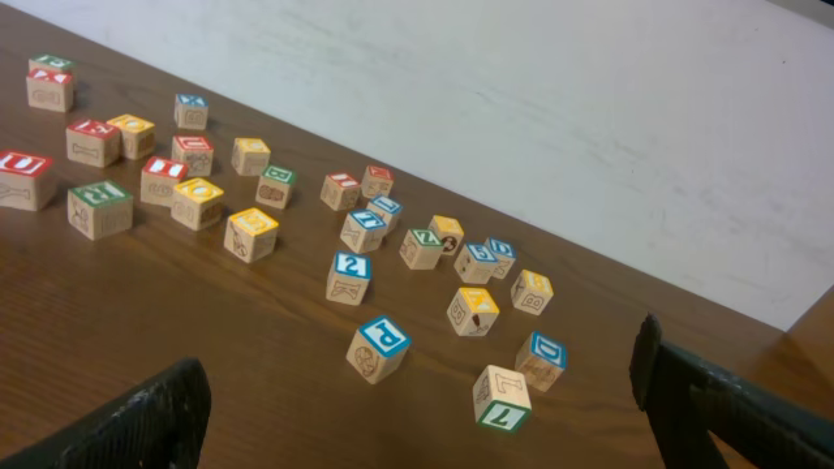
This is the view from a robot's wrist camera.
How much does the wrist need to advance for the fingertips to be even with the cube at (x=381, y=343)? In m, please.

0.160 m

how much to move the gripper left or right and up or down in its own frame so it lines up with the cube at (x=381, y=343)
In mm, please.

23 mm to the left, 118 mm down

